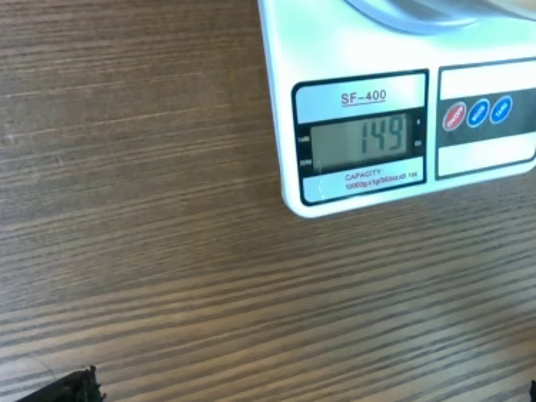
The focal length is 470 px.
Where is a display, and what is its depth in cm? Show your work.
Position in the image: (363, 140)
Endpoints: (357, 120), (363, 162)
Apparent span = √((363 − 357)² + (162 − 120)²) = 42 px
Physical span ≈ 2.0 cm
Distance from the camera = focal length × physical span / apparent span = 470 × 2.0 / 42 = 22.4 cm
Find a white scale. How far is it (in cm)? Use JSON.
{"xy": [410, 86], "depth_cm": 21.3}
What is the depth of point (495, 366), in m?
0.309
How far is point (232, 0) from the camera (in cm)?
19.6
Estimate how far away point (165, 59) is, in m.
0.192
